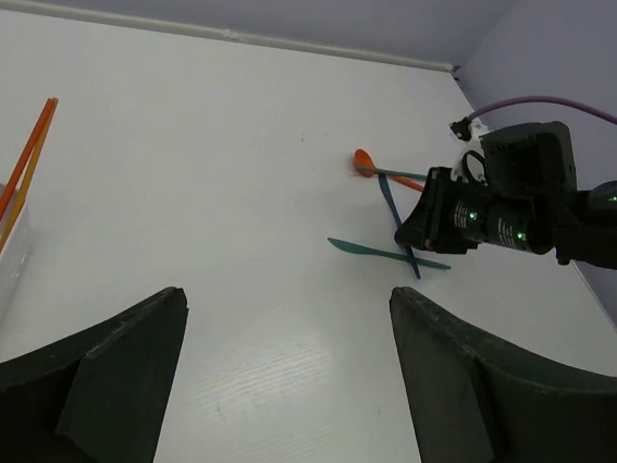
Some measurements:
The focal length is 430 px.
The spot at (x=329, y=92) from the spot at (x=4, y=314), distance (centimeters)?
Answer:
I get 54.0 cm.
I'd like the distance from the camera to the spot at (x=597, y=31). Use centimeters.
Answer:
Roughly 74.0 cm.
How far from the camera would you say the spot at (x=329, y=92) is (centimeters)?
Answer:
It's 69.6 cm away.
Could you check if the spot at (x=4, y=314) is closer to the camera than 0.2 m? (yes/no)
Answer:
No
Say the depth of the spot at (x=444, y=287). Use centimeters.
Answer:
Somewhere near 57.5 cm.
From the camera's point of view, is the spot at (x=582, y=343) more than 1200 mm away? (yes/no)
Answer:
No
